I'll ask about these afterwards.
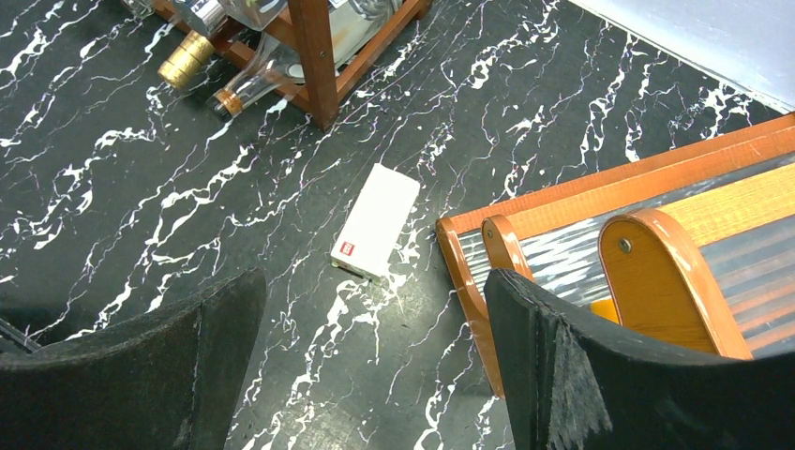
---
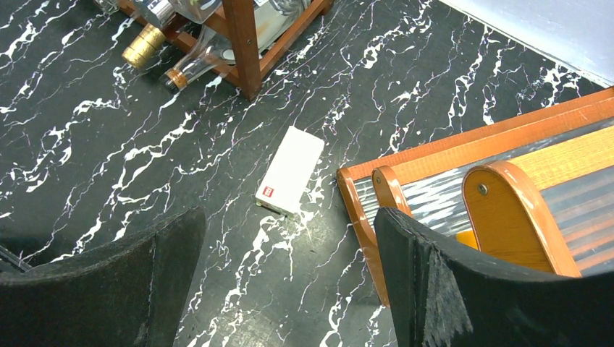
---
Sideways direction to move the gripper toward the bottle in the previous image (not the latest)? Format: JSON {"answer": "left"}
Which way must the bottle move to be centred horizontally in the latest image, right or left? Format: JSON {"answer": "right"}
